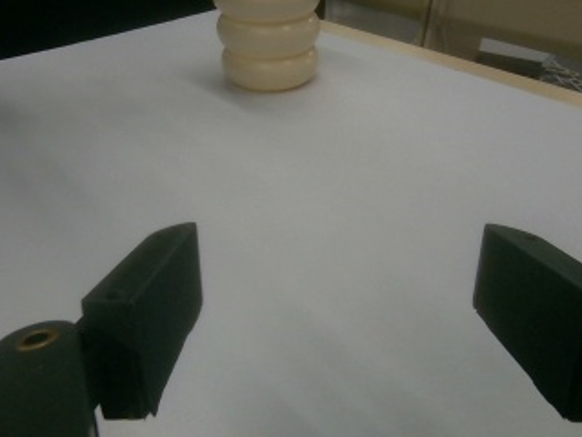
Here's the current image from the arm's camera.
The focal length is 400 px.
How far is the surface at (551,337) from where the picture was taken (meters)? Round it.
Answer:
0.08 meters
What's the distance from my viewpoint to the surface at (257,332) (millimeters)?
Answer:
213 millimeters
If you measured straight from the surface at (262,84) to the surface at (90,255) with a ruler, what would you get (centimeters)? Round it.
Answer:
24 centimeters
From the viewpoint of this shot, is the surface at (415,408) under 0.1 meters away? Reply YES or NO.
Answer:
NO
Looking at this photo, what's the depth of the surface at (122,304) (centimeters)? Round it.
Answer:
7 centimeters
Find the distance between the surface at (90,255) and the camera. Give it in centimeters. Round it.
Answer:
25 centimeters
